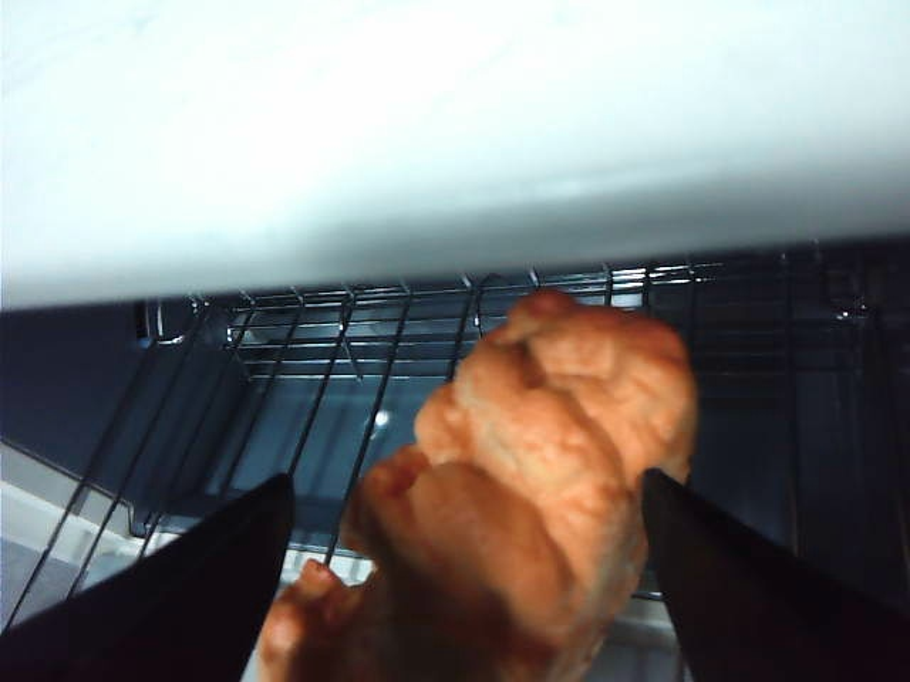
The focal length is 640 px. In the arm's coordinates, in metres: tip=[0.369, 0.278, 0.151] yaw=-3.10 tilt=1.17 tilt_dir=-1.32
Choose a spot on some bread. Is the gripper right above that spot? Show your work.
Bread: pixel (555, 455)
Spot straight below the gripper: (471, 492)
Gap right in the picture ≈ 0.020 m
Gap up in the picture ≈ -0.002 m
Picture right, in the arm's axes = (cos(yaw), sin(yaw)) = (cos(-3.10), sin(-3.10)) = (-0.999, -0.042)
Picture up, in the arm's axes = (-sin(yaw), cos(yaw)) = (0.042, -0.999)
Move = gap right · picture right + gap up · picture up = 0.020 · (-0.999, -0.042) + (-0.002) · (0.042, -0.999) = (-0.020, 0.001) m
New position = tip + move = (0.369, 0.278) + (-0.020, 0.001) = (0.349, 0.279) m
Distance to move = √((-0.020)² + 0.001²) = 0.02002 m
Lined up (within 0.02 m)? 0.02002 ≥ 0.02, so no
